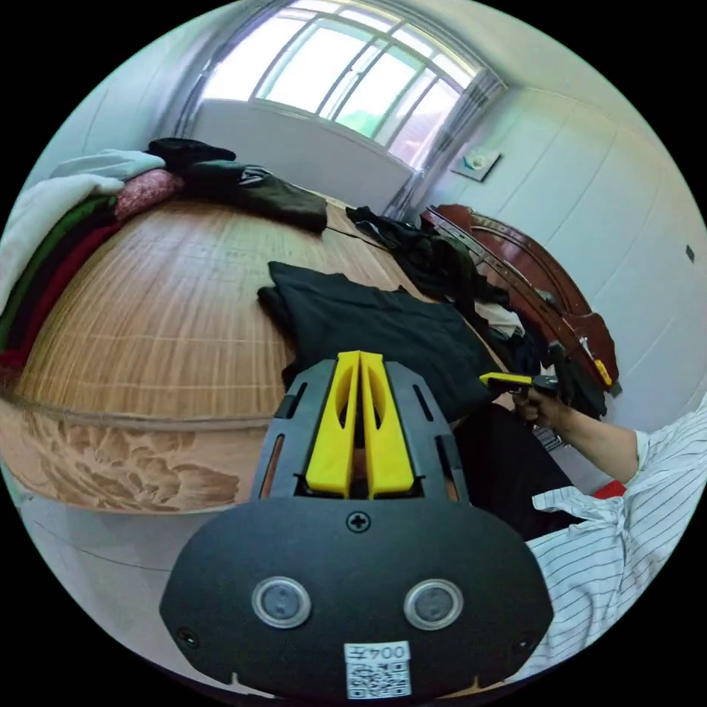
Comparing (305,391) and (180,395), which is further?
(180,395)

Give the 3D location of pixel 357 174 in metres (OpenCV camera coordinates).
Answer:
(0.033, -1.791, 1.666)

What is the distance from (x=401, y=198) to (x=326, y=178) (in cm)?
84.3

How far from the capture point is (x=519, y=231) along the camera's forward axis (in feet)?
3.809

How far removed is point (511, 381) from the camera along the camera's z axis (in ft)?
1.156

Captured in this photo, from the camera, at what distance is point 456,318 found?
0.570 meters

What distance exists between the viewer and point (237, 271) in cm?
31.3

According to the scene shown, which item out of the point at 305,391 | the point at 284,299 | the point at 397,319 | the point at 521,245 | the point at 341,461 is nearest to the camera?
the point at 341,461

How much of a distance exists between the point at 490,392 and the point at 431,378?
0.180 metres

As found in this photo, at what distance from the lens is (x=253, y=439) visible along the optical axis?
17.8 centimetres

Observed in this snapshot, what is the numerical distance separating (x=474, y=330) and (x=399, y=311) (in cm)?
42.8

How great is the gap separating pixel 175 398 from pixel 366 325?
0.928 ft

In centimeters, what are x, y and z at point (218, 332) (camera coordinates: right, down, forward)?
(-16.3, -2.6, 22.4)

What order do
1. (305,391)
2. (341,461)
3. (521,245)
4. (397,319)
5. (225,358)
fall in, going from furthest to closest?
(521,245)
(397,319)
(225,358)
(305,391)
(341,461)

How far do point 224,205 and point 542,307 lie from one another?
161.7 centimetres

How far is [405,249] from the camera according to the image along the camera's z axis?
831 millimetres

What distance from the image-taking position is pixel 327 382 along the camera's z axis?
0.320ft

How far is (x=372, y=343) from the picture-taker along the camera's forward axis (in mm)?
317

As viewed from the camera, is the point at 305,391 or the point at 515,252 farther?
the point at 515,252

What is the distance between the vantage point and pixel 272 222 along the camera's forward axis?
20.37 inches

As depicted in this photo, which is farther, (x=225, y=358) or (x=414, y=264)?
(x=414, y=264)

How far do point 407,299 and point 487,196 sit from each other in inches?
75.96

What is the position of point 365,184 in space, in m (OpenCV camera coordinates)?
(0.112, -1.743, 1.775)
